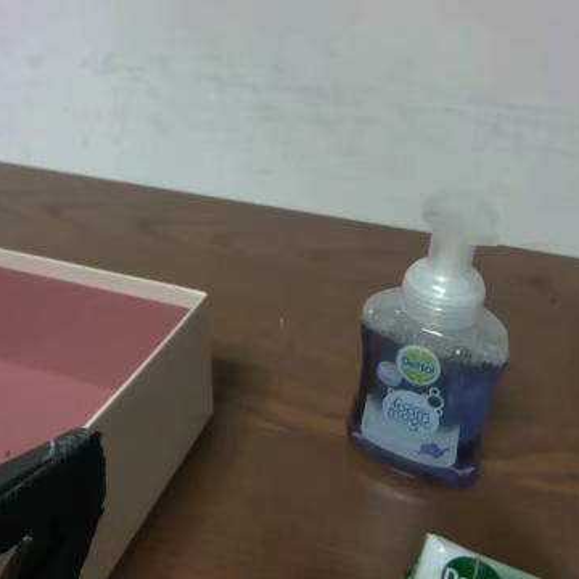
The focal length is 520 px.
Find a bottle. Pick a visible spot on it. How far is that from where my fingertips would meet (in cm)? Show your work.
Where the fingertips would meet: pixel (349, 479), depth ≈ 9.5 cm
Bottle: pixel (436, 340), depth ≈ 25.8 cm
Forward = object depth − fingertip depth = 25.8 − 9.5 = 16.3 cm
Right of the fingertips ≈ 4.3 cm
Down from the fingertips ≈ -0.9 cm
Distance = √(forward² + right² + down²) = √(16.3² + 4.3² + (-0.9)²) = 16.9 cm
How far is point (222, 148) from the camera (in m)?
0.622
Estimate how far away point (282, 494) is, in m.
0.289
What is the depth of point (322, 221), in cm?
62.0
